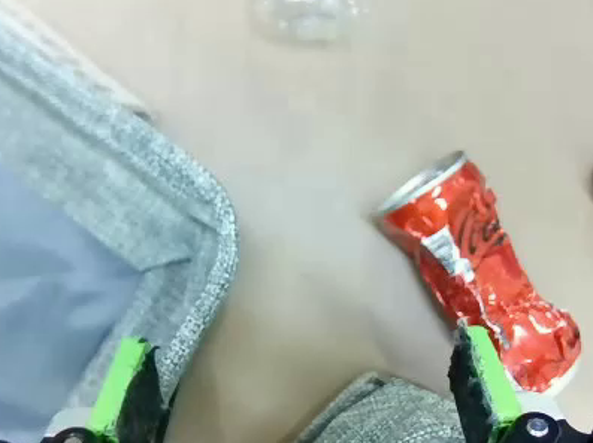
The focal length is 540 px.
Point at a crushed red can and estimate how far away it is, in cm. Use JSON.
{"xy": [483, 272], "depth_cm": 23.5}
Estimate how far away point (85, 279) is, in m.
0.242
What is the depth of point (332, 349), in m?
0.262
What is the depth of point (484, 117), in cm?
28.8
